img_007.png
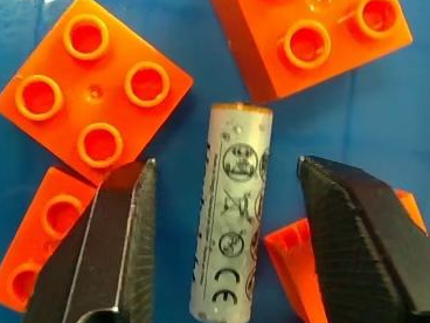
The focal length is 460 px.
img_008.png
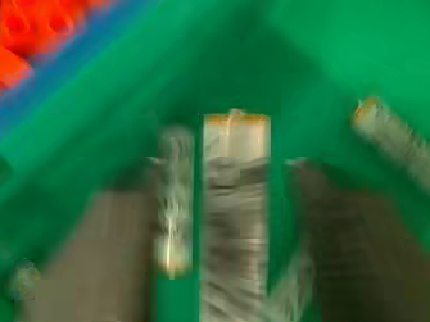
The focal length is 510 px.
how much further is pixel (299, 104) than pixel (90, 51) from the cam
0.09 meters
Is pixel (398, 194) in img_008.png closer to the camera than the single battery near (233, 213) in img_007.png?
no
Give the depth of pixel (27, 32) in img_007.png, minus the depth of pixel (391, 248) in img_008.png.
0.03 meters
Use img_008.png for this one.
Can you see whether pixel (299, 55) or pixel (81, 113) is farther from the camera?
pixel (299, 55)
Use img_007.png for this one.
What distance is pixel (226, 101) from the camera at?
0.12 meters
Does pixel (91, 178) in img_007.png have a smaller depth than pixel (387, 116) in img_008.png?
yes
